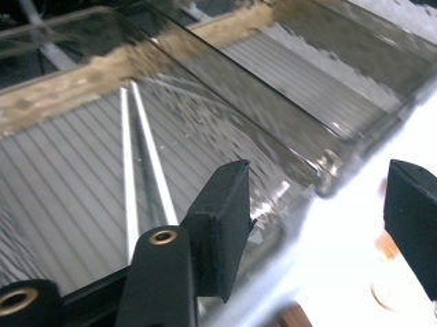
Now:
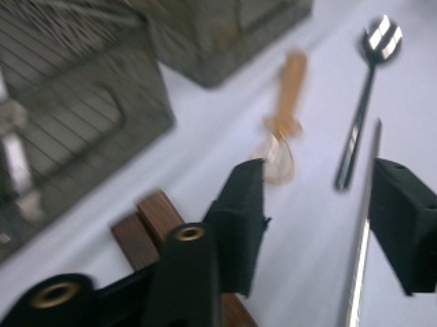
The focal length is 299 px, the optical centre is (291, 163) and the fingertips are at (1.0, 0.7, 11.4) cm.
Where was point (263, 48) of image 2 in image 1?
[366, 160]
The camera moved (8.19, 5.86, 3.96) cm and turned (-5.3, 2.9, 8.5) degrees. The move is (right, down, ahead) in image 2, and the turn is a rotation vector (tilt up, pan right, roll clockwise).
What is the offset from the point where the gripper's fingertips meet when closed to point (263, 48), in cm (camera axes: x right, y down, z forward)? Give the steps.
In image 1: (366, 160)
Lens distortion: small
Corrected for the turn = (366, 160) rotated by (5.3, -2.9, -8.5) degrees = (347, 123)
Disparity in x = 347 − 263 = 84 px
Pixels from centre = 347 − 291 = 56 px
Depth = (focal length × move right − pixels from centre × move ahead) ÷ disparity = (299 × 8.19 − 56 × 3.96) ÷ 84 = (2448.81 − 221.76) ÷ 84 = 2227.05 ÷ 84 = 26.5 cm
Right of the camera = (x − centre x) × depth ÷ focal length = (263 − 291) × 26.5 ÷ 299 = -2.5 cm
Down from the camera = (y − centre y) × depth ÷ focal length = (48 − 163) × 26.5 ÷ 299 = -10.2 cm
Offset = (right, down, depth) − fingertips = (-2.5, -10.2, 26.5) − (1.0, 0.7, 11.4) = (-3.5, -10.9, 15.1) cm
If I closed now, would that point be between the fingertips? no
